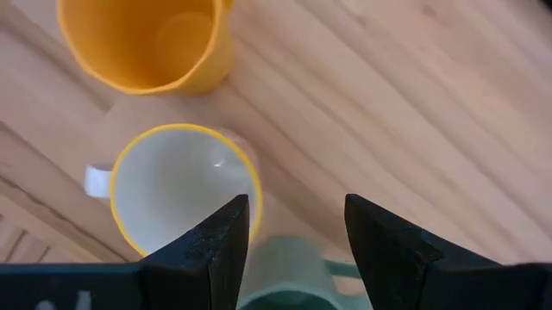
If the end effector travels 3.2 cm straight along where it's pointed, does it stop short of the orange-rimmed white mug near column 183, row 192? Answer yes or no.
yes
Say whether the arm needs to shift left or right to align with the orange-rimmed white mug near column 183, row 192.
left
